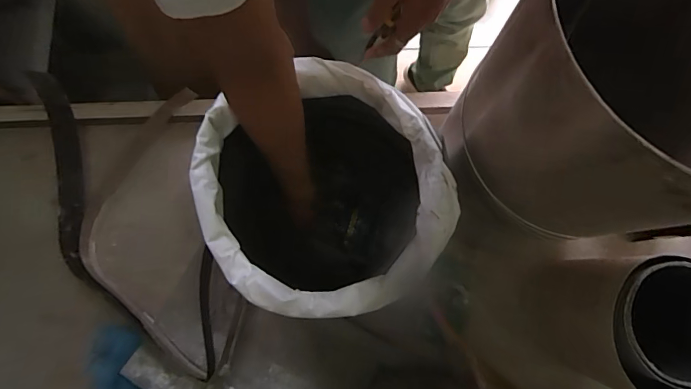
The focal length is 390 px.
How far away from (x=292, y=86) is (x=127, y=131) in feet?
2.057

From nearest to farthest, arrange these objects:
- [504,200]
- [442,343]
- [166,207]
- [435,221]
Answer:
[435,221], [504,200], [442,343], [166,207]

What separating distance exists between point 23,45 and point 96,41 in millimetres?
165

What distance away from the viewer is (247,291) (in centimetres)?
43.6

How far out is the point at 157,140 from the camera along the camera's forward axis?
876 mm

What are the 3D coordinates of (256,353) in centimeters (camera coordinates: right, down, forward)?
(-18.2, 32.5, 80.5)

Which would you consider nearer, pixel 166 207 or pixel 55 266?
pixel 166 207

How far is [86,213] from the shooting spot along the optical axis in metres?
0.835

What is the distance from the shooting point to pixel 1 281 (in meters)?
1.004

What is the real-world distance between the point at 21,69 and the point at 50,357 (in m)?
0.708

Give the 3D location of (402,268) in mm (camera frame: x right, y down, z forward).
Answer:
(64, 82, 439)

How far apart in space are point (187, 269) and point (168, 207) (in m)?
0.147

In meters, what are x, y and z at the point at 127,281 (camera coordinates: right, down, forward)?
(-0.459, 0.183, 0.829)

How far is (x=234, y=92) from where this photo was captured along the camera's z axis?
1.341ft

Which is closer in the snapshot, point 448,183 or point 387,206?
point 448,183

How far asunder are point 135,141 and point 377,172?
21.48 inches

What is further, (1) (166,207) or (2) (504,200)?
(1) (166,207)

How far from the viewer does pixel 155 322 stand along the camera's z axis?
802 millimetres

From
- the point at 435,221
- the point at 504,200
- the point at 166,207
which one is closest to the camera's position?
the point at 435,221

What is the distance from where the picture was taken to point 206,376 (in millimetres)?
747

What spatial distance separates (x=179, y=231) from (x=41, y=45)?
0.683 meters

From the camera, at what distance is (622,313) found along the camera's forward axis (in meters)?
0.530

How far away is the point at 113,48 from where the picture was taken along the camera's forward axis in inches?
43.08
